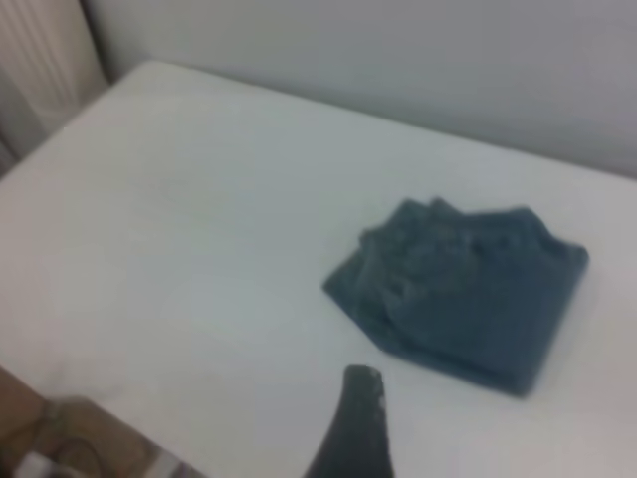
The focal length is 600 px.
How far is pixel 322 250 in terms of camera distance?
2.620 ft

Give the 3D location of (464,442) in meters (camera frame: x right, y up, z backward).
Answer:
(0.150, -0.198, -0.607)

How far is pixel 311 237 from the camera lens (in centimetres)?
81.7

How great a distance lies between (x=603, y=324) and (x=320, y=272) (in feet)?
1.08

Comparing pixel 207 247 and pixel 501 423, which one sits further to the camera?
pixel 207 247

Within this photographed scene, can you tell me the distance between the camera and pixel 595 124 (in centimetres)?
83.9

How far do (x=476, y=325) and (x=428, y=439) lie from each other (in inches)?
5.18

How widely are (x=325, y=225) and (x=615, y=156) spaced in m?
0.42

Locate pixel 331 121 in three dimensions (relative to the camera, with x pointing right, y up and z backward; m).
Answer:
(0.030, 0.196, -0.970)

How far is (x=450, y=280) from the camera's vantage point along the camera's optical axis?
692 millimetres

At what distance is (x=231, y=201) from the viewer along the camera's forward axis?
0.90 m

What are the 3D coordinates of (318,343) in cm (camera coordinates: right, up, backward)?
(0.6, -11.6, -70.9)

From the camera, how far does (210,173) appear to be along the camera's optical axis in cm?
94.8

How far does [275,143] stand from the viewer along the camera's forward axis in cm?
96.2

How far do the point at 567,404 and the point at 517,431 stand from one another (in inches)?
2.29

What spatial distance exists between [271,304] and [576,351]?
35.2cm

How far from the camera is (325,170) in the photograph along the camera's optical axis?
2.953 ft

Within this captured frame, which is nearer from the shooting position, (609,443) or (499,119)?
(609,443)

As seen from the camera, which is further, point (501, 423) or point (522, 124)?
point (522, 124)

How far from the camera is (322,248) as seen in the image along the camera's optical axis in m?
0.80

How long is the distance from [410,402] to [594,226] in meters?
0.32
